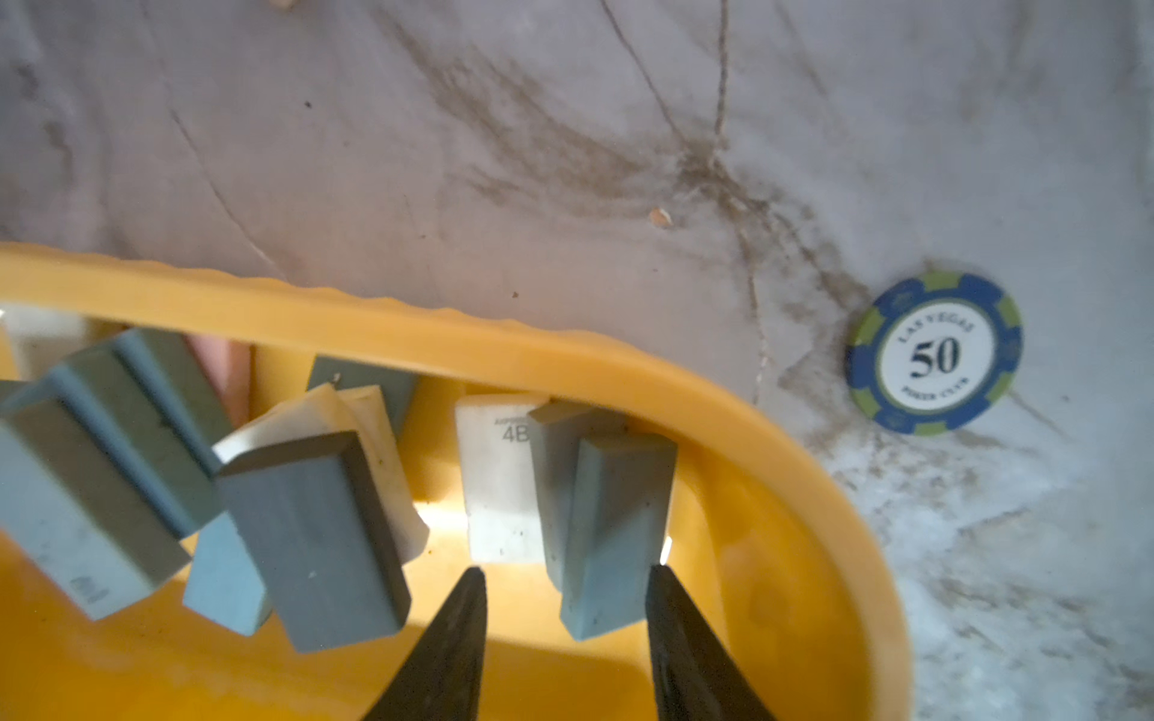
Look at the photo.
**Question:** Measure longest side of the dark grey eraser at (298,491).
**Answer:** Around 4.5 cm

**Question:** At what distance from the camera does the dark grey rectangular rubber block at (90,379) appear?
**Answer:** Around 8.8 cm

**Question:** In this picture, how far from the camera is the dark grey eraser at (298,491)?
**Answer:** Around 7.9 cm

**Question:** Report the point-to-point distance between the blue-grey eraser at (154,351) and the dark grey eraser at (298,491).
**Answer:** Around 5.4 cm

